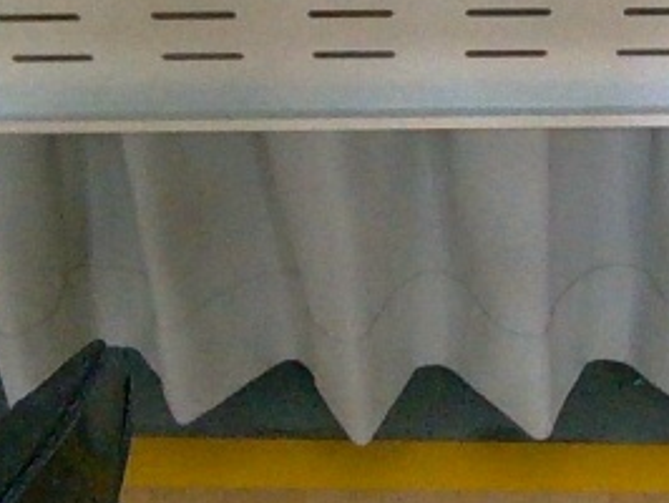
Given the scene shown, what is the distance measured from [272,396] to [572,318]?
0.253 meters

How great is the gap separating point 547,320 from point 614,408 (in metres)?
0.118

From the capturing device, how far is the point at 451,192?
0.713 metres

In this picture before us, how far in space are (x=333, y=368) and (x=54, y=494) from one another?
0.688 metres

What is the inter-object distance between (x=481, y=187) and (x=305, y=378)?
0.851 feet

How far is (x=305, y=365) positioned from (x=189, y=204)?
0.204 meters

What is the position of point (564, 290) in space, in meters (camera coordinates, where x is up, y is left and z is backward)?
(-0.029, -0.177, -0.770)

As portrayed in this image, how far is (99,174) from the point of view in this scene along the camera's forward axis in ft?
2.489

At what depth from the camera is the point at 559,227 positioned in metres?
0.744

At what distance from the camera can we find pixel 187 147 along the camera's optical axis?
719mm

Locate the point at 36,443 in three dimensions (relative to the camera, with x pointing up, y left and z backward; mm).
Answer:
(-15, 24, -86)

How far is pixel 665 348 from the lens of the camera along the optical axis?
758mm

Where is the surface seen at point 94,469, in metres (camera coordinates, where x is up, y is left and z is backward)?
(-0.019, 0.021, -0.095)

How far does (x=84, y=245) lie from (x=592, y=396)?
0.427 m

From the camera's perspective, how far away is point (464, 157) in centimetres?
68.5

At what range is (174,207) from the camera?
73.7cm

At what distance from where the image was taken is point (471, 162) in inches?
26.99

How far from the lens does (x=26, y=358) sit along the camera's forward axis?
76.4cm
